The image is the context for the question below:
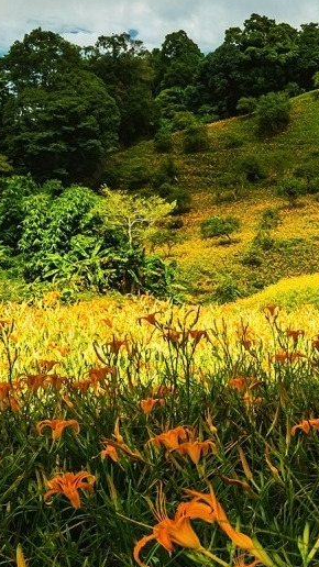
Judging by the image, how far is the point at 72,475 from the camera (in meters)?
1.14

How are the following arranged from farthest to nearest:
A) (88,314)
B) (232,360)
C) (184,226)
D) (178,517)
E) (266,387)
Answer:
(184,226) → (88,314) → (232,360) → (266,387) → (178,517)

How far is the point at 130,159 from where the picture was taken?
92.9 ft

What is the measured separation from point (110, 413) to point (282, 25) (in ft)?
137

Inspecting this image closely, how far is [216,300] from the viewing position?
44.7 ft

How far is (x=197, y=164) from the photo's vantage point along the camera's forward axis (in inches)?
1086

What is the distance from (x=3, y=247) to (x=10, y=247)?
200mm

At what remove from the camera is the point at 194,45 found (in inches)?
1781

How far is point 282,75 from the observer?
39.1 m

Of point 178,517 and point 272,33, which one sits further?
point 272,33

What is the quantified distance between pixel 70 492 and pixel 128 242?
1147cm

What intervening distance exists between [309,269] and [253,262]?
1403mm

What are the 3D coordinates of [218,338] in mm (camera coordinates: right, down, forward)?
(330, 311, 4099)

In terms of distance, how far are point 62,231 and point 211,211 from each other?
36.6 feet

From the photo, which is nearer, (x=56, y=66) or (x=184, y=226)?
(x=184, y=226)

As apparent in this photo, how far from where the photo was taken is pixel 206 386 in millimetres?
2792

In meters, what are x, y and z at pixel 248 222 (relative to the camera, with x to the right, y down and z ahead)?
(2.67, -1.89, 21.84)

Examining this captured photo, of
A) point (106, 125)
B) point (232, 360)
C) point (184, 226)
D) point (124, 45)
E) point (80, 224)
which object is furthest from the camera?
point (124, 45)

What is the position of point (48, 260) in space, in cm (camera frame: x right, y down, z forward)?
(-197, -41, 1251)

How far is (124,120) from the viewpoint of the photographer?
32.3m

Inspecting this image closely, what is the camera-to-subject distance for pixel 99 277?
11800mm

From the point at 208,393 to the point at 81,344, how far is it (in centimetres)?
155

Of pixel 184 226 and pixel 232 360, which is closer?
pixel 232 360
